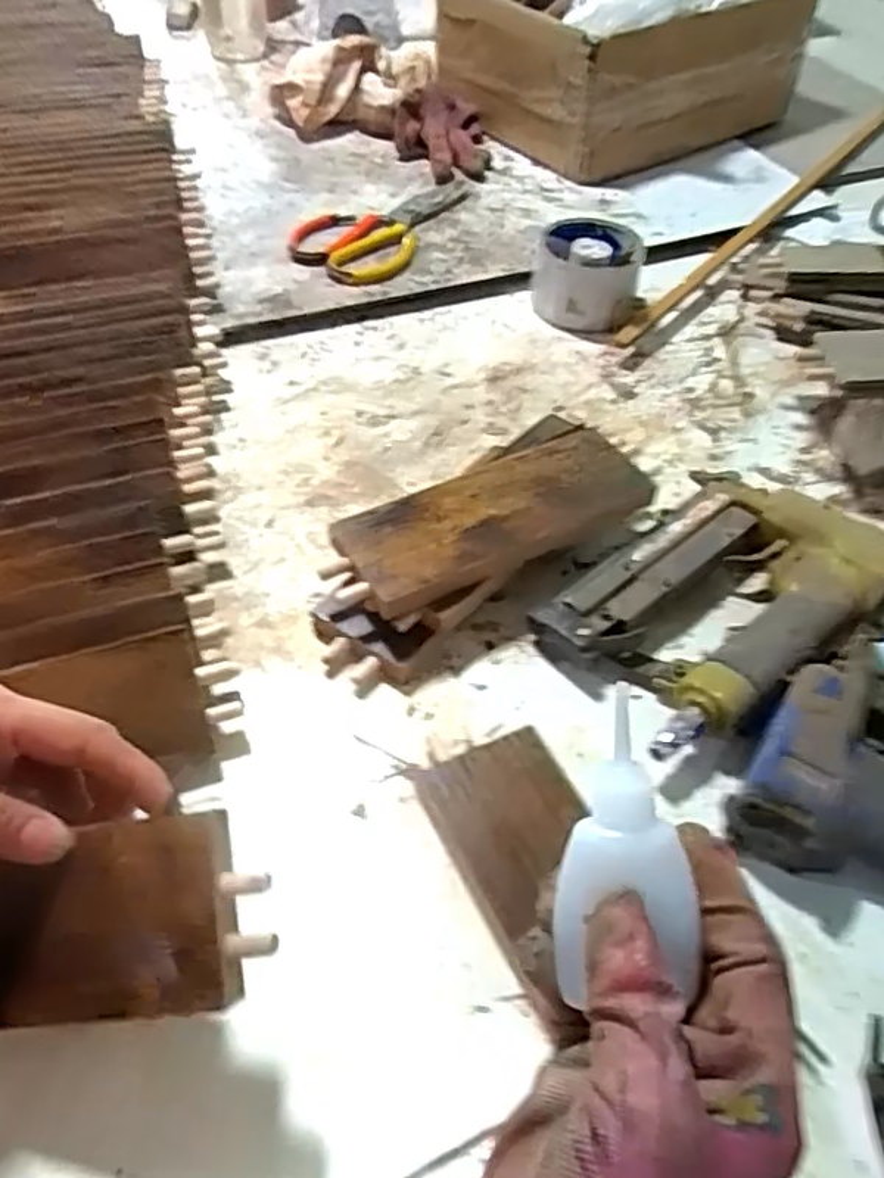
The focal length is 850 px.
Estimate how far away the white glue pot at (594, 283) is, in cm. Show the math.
Edges: (587, 217), (587, 335)
Real size ~ 9.5 cm
Apparent size = 335 - 217 = 118 px
Depth = focal length * real size / apparent size = 850 * 9.5 / 118 = 68.4 cm
